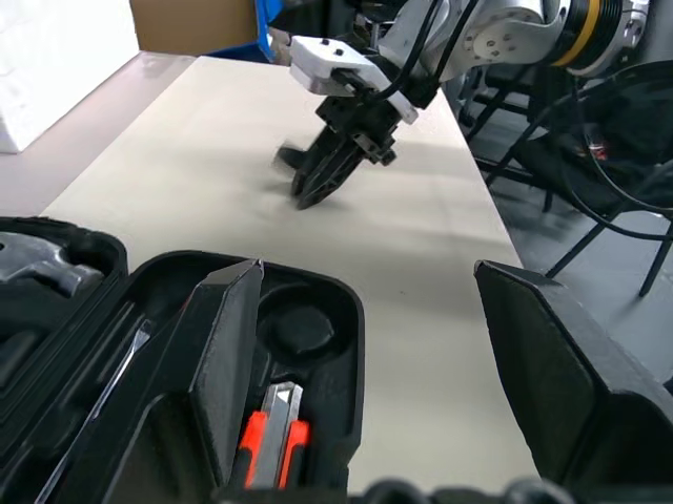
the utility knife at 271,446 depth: 180 mm
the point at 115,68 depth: 544 mm
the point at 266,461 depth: 175 mm
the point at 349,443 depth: 179 mm
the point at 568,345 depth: 65 mm
